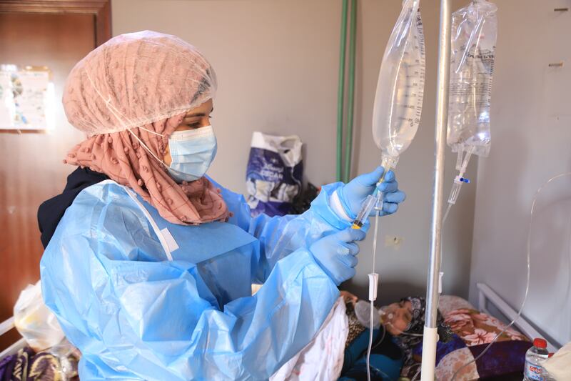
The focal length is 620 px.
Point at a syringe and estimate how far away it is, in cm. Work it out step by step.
Pixel: (370, 202)
Endpoints: (356, 228), (390, 166)
Span in pixels = sqrt((390 - 356)^2 + (228 - 166)^2) = 71 px
Real span: about 13.2 cm
Distance = focal length * real span / span in pixels = 620 * 13.2 / 71 = 115.3 cm
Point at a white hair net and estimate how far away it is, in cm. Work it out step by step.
Pixel: (135, 82)
Endpoints: (63, 101), (210, 65)
Span in pixels = sqrt((210 - 63)^2 + (101 - 65)^2) = 151 px
Real span: about 29.0 cm
Distance = focal length * real span / span in pixels = 620 * 29.0 / 151 = 119.1 cm
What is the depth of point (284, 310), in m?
1.069
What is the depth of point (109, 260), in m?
1.026
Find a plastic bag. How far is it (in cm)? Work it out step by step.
Pixel: (273, 174)
Endpoints: (268, 215), (278, 136)
Span in pixels = sqrt((278 - 268)^2 + (215 - 136)^2) = 80 px
Real span: about 28.9 cm
Distance = focal length * real span / span in pixels = 620 * 28.9 / 80 = 224.0 cm
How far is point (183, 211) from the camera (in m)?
1.191
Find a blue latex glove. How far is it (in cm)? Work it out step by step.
Pixel: (367, 188)
Endpoints: (339, 196), (403, 191)
Span in pixels = sqrt((403 - 339)^2 + (196 - 191)^2) = 64 px
Real span: about 12.4 cm
Distance = focal length * real span / span in pixels = 620 * 12.4 / 64 = 120.1 cm
